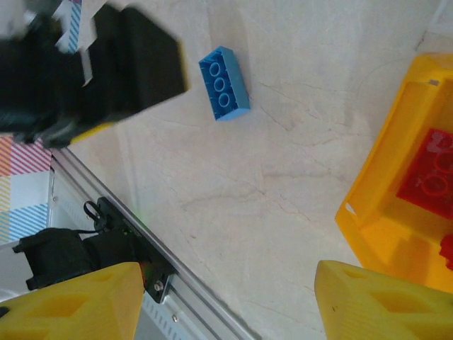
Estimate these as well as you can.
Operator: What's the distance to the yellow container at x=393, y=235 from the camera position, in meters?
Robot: 0.188
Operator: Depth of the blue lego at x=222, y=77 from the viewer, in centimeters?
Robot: 26.9
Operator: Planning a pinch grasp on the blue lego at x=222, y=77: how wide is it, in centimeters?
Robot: 3.7
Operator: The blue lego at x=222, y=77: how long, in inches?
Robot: 2.6
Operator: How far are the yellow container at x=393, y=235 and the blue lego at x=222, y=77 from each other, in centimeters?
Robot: 19.6
